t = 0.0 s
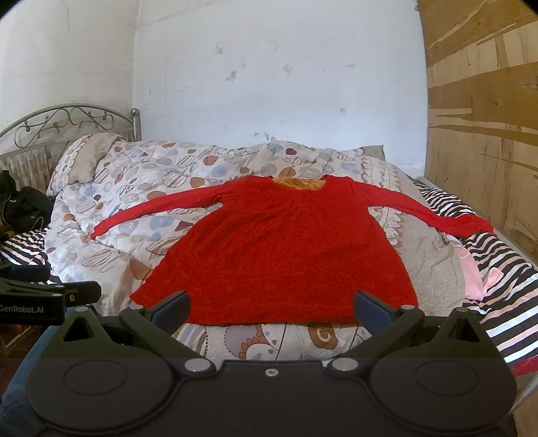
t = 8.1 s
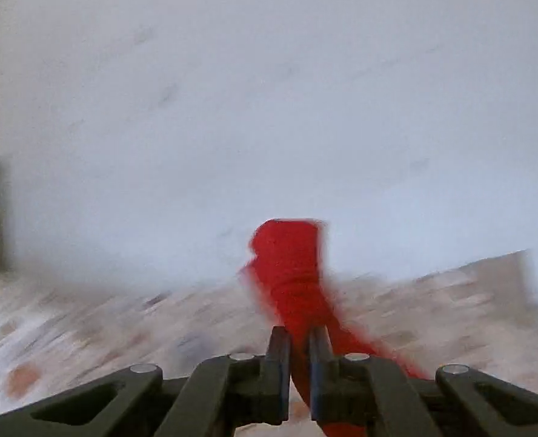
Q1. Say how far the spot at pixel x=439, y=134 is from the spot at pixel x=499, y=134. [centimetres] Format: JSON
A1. {"estimate_cm": 16.7}

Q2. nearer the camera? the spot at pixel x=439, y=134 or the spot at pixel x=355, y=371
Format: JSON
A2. {"estimate": "spot at pixel x=355, y=371"}

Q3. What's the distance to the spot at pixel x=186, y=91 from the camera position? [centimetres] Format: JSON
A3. {"estimate_cm": 136.9}

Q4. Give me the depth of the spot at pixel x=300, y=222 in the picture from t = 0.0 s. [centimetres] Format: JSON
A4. {"estimate_cm": 47.8}

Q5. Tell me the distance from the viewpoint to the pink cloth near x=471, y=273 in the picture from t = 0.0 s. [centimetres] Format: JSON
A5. {"estimate_cm": 33.6}

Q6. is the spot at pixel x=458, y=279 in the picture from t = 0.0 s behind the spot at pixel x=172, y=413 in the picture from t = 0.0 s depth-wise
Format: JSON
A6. {"estimate": true}

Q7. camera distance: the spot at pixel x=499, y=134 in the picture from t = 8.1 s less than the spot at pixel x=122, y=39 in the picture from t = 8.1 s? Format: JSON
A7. {"estimate": true}

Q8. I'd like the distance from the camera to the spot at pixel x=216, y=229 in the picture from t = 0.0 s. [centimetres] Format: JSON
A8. {"estimate_cm": 46.8}

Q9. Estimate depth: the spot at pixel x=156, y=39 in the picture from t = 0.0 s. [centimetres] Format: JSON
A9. {"estimate_cm": 147.7}

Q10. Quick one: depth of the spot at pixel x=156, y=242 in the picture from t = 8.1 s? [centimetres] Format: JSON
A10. {"estimate_cm": 145.6}

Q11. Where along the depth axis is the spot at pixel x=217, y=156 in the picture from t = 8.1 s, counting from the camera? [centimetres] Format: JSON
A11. {"estimate_cm": 135.5}

